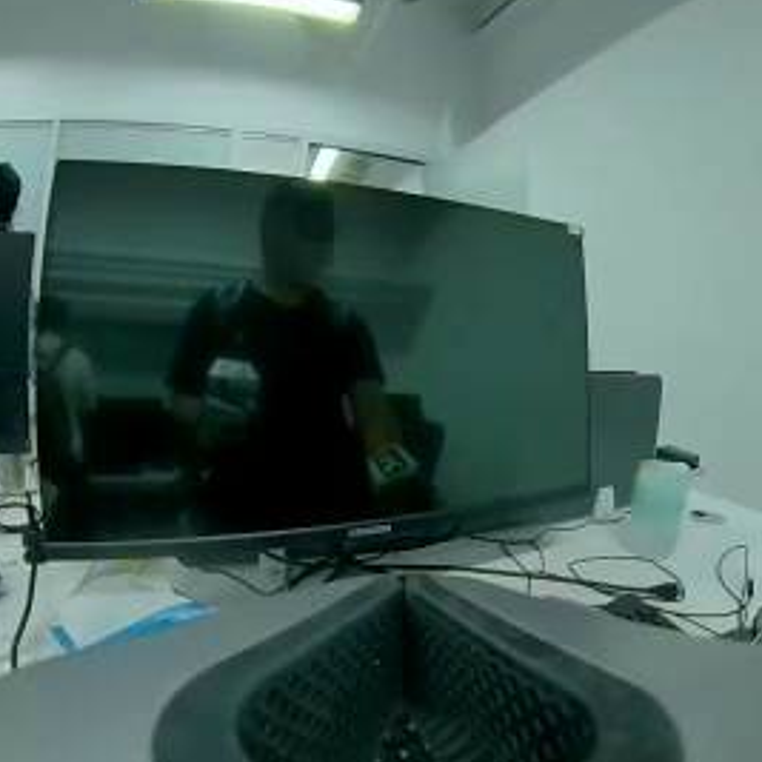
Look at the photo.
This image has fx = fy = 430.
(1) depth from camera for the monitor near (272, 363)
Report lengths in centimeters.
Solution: Approximately 39.8 cm
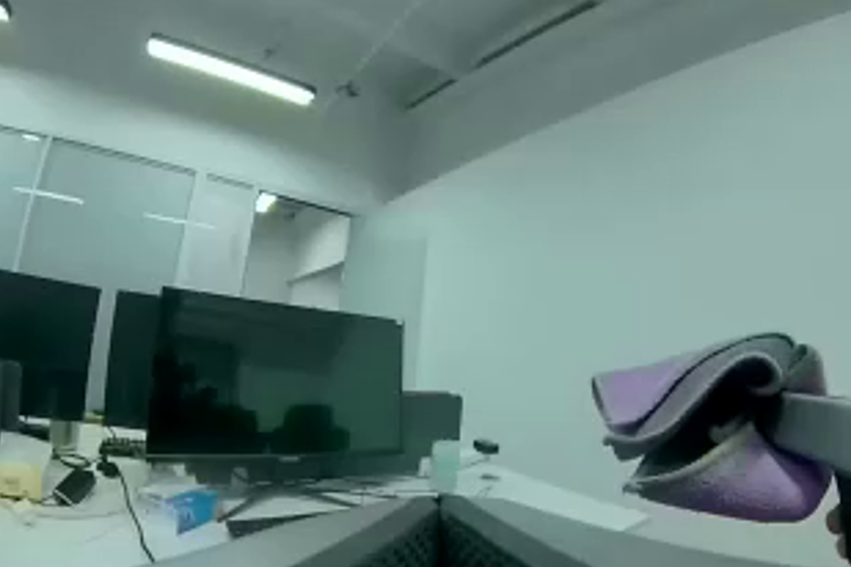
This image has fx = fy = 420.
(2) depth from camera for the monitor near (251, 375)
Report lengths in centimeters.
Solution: Approximately 91.0 cm
